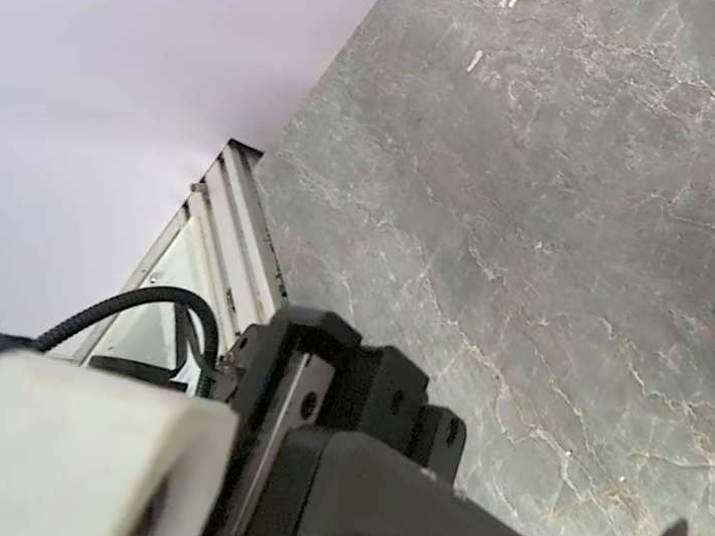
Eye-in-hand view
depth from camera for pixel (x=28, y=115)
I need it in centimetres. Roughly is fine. approximately 69 centimeters
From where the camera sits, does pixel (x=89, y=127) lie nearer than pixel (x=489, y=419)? nope
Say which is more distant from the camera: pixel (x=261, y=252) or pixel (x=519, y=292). pixel (x=261, y=252)
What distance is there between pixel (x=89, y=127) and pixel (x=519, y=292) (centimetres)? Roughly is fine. approximately 46 centimeters
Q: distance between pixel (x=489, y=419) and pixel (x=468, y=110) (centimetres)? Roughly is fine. approximately 20 centimeters
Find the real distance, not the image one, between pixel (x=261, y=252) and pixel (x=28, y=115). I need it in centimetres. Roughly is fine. approximately 22 centimeters
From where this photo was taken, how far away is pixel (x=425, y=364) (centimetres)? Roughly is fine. approximately 44 centimeters
